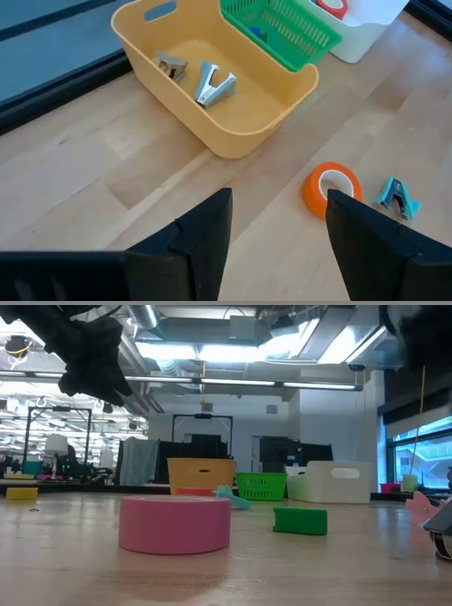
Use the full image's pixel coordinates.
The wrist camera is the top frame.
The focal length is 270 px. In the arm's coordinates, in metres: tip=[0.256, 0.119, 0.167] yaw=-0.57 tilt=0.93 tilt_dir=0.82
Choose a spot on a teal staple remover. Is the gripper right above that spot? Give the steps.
Teal staple remover: at (398, 198)
Spot straight below the gripper: (219, 269)
Gap right in the image: about 0.208 m
Gap up in the image: about 0.085 m
Image right, in the arm's axes = (cos(yaw), sin(yaw)) = (cos(-0.57), sin(-0.57)) = (0.842, -0.540)
Image up, in the arm's axes = (-sin(yaw), cos(yaw)) = (0.540, 0.842)
Move = gap right * image right + gap up * image up = 0.208 * (0.842, -0.540) + 0.085 * (0.540, 0.842) = (0.221, -0.041) m
Target = tip + move = (0.256, 0.119) + (0.221, -0.041) = (0.477, 0.078) m
Distance to move = sqrt(0.221^2 + (-0.041)^2) = 0.225 m
Lined up (within 0.02 m)? 0.225 >= 0.02, so no
